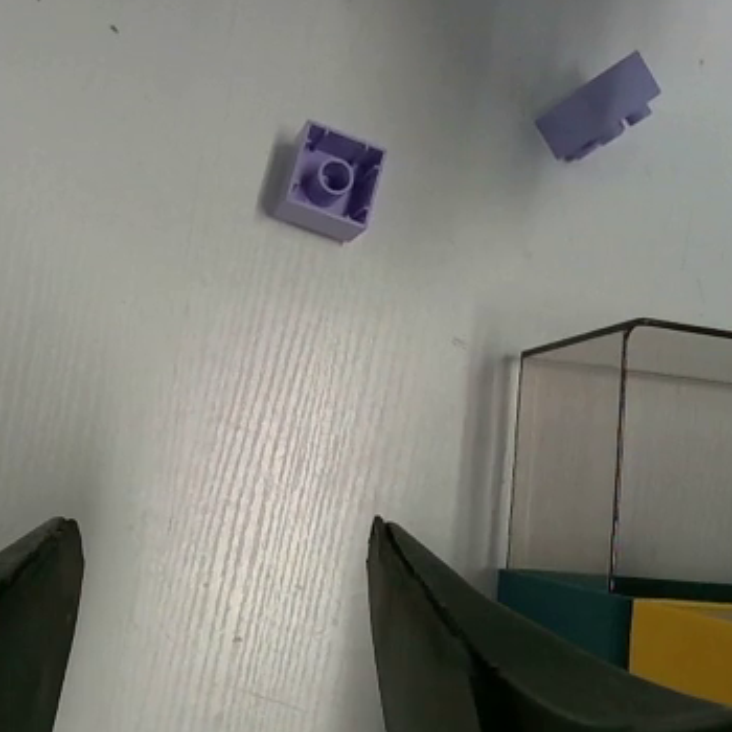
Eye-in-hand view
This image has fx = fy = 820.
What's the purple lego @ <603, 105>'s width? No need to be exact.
Approx. 23 millimetres
